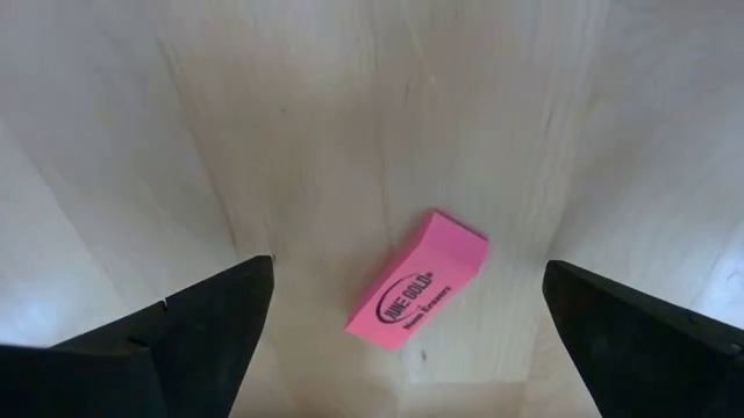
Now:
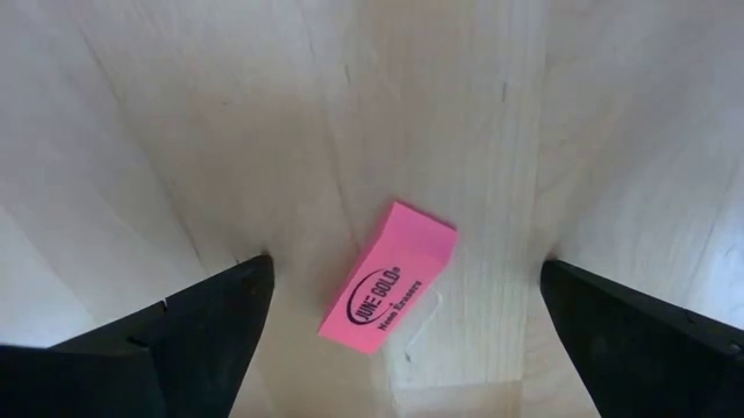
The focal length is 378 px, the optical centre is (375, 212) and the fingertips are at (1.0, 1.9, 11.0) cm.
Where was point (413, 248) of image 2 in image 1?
[447, 256]
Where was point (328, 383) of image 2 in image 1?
[345, 376]
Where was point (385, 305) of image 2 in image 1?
[413, 307]
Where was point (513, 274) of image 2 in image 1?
[532, 283]
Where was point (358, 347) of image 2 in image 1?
[381, 344]
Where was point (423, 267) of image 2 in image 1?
[455, 274]
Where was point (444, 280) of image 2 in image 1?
[470, 286]
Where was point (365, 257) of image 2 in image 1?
[402, 261]
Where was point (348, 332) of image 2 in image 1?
[374, 330]
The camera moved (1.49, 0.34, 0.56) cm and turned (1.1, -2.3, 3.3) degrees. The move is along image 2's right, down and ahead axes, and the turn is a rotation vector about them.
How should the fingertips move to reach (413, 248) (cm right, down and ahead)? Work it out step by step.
In image 1: (447, 256)
Lens distortion: small
Without the rotation = (447, 256) rotated by (-1.1, 2.3, -3.3) degrees = (466, 259)
Shift in x = 466 - 413 = 53 px
Pixels from centre = 466 - 375 = 91 px
Depth = (focal length * move right - pixels from centre * move ahead) / shift = (378 * 1.49 - 91 * 0.56) / 53 = (563.22 - 50.96) / 53 = 512.26 / 53 = 9.7 cm
Right of the camera = (x - centre x) * depth / focal length = (413 - 375) * 9.7 / 378 = 1.0 cm
Down from the camera = (y - centre y) * depth / focal length = (248 - 212) * 9.7 / 378 = 0.9 cm
From the fingertips = (right, down, depth) - fingertips = (1.0, 0.9, 9.7) - (1.0, 1.9, 11.0) = (0.0, -1.0, -1.3) cm
Between the fingers? maybe
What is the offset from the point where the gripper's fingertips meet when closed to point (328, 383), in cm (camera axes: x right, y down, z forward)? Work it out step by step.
In image 1: (345, 376)
Lens distortion: small
Without the rotation = (345, 376) rotated by (-1.1, 2.3, -3.3) degrees = (370, 385)
Shift in x = 370 - 328 = 42 px
Pixels from centre = 370 - 375 = -5 px
Depth = (focal length * move right - pixels from centre * move ahead) / shift = (378 * 1.49 - (-5) * 0.56) / 42 = (563.22 - (-2.8)) / 42 = 566.02 / 42 = 13.5 cm
Right of the camera = (x - centre x) * depth / focal length = (328 - 375) * 13.5 / 378 = -1.7 cm
Down from the camera = (y - centre y) * depth / focal length = (383 - 212) * 13.5 / 378 = 6.1 cm
From the fingertips = (right, down, depth) - fingertips = (-1.7, 6.1, 13.5) - (1.0, 1.9, 11.0) = (-2.7, 4.2, 2.5) cm
Between the fingers? no
